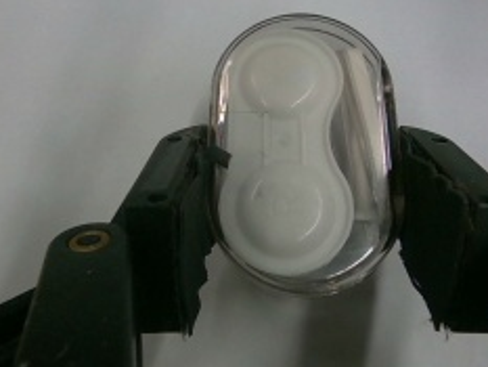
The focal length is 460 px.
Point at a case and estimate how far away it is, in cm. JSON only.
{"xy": [302, 154], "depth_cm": 8.2}
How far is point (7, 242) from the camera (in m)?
0.12
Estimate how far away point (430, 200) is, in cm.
8.1
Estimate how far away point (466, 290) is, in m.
0.07
